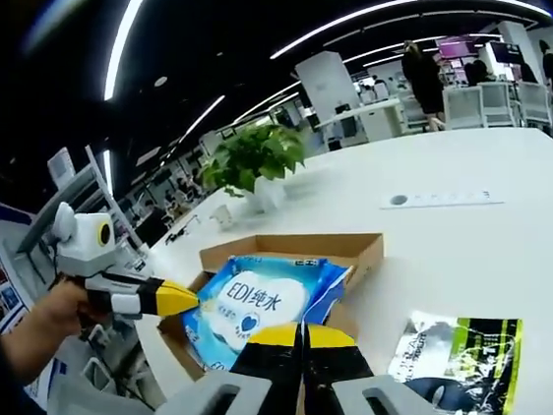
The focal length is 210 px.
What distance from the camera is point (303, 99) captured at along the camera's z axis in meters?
5.412

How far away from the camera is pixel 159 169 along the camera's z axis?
5.713 m

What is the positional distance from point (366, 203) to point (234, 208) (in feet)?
2.251

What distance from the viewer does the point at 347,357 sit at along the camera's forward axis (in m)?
0.061

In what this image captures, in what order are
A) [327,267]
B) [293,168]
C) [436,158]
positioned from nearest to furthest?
[327,267] < [436,158] < [293,168]

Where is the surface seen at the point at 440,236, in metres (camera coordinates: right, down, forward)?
(0.269, 0.043, 0.264)

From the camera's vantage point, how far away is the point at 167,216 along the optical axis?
5053mm

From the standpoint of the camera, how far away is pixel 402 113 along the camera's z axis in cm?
235.8

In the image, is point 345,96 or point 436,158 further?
point 345,96

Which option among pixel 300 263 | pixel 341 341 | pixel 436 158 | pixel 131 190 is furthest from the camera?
pixel 131 190

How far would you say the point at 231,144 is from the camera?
0.596m

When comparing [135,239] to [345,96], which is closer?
[135,239]

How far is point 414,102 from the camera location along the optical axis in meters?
2.128

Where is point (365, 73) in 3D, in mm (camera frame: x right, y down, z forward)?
(2468, -4094, 4848)

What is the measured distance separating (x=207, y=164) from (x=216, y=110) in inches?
237.07

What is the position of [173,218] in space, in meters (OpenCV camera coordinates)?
(-2.708, 0.243, 4.999)

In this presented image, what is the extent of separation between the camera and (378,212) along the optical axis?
41.4cm

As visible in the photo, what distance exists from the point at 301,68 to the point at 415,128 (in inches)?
152.77

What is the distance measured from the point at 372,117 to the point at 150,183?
19.982 feet

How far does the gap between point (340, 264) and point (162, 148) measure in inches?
260.07

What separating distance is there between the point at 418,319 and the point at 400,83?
6.630 metres

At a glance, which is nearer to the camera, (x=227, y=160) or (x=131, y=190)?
(x=227, y=160)

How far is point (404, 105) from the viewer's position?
7.382 ft
